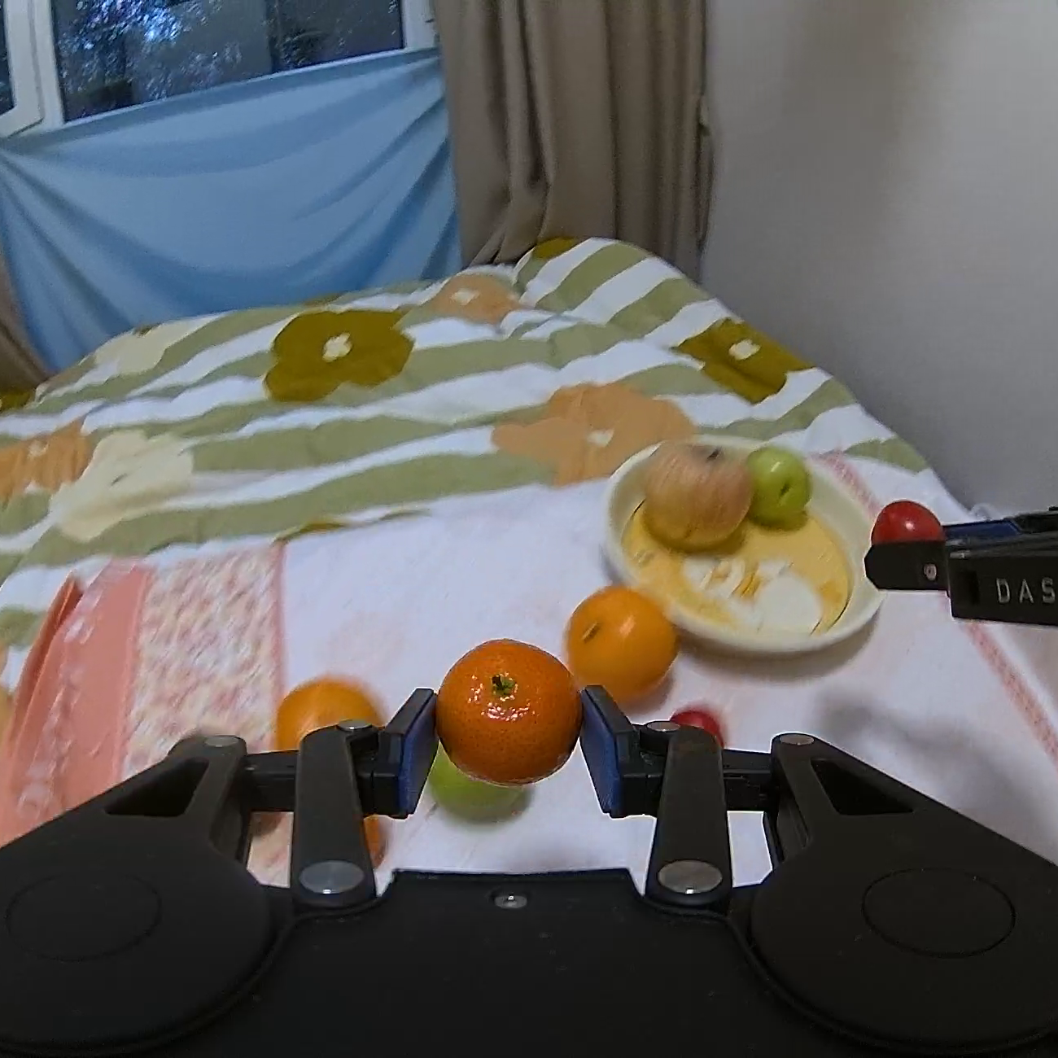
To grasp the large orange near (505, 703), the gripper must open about 1.3 inches.
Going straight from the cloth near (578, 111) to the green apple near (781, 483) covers 43.8 inches.
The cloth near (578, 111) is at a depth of 40.3 inches.
